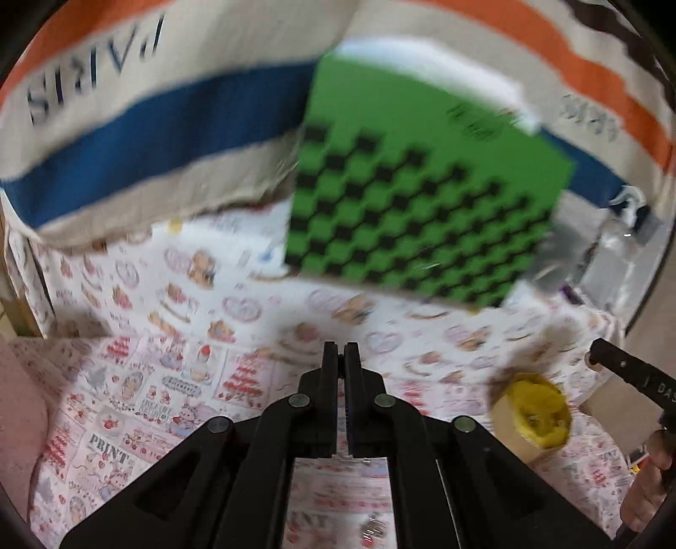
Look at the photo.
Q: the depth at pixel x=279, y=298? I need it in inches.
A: 8.1
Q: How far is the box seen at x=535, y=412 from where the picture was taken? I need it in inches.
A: 9.1
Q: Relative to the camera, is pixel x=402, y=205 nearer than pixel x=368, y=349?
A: Yes
